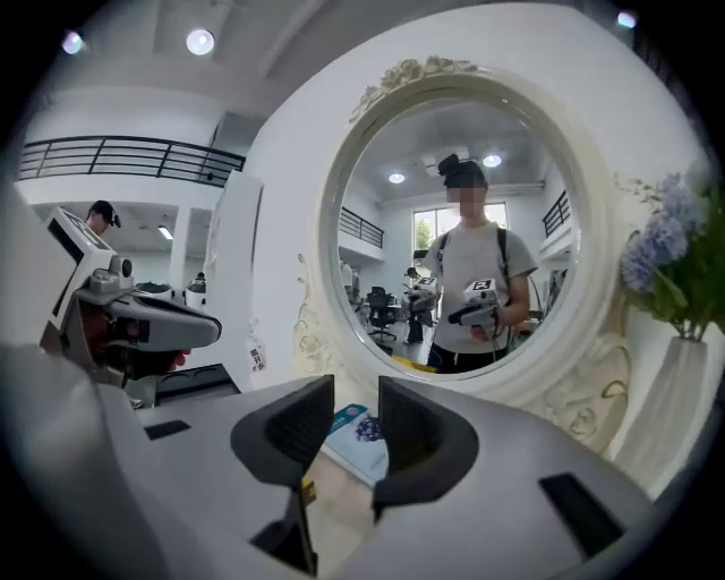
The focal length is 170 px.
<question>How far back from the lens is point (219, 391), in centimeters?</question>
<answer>31.8 centimetres</answer>
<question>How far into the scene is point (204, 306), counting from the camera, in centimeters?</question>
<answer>173.1 centimetres</answer>
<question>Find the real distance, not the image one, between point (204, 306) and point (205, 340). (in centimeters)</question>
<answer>241.0 centimetres</answer>
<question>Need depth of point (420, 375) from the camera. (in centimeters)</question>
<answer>26.0 centimetres</answer>
